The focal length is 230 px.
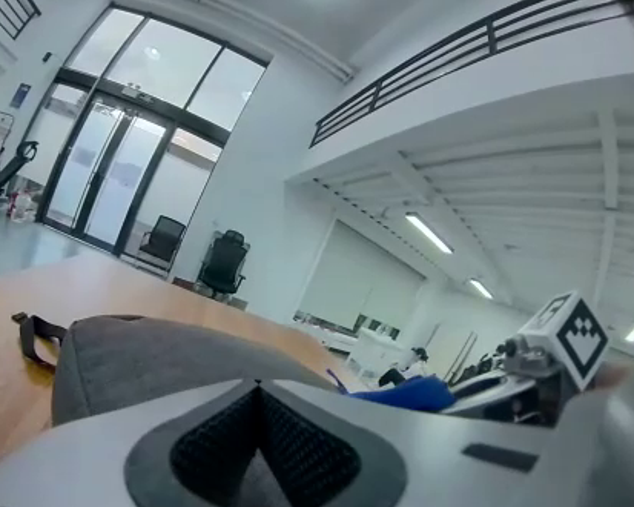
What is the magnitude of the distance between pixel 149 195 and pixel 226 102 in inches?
85.46

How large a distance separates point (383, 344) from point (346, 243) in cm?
205.3

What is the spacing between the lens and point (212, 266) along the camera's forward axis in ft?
10.005

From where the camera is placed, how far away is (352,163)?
2.740 metres

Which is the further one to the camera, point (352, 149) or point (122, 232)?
point (122, 232)

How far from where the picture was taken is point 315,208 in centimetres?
427.4

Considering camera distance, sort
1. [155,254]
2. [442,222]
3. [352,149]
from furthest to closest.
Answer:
[442,222], [155,254], [352,149]

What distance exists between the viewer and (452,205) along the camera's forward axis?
307.2cm

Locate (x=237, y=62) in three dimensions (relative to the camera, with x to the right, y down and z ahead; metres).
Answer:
(-1.289, -3.678, 3.544)

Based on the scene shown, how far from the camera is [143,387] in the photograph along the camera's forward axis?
11.5 centimetres

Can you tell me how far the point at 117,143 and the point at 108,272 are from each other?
151.57 inches

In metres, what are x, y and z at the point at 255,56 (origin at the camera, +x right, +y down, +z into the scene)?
(-0.959, -3.874, 3.670)

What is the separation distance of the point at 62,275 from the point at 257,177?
3.629 meters

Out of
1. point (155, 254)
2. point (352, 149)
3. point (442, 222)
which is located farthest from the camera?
point (442, 222)

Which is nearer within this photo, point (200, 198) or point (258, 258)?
point (200, 198)

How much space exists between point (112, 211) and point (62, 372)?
4.130 m

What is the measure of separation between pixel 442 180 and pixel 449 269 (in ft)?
12.347

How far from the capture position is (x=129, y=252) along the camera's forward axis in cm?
299.6

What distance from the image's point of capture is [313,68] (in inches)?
157.95

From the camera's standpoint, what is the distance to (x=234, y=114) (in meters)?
3.624

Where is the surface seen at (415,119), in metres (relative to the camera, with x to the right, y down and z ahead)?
(0.844, -1.086, 1.792)

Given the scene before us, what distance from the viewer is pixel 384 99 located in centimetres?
263.3

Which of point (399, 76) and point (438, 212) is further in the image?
point (438, 212)
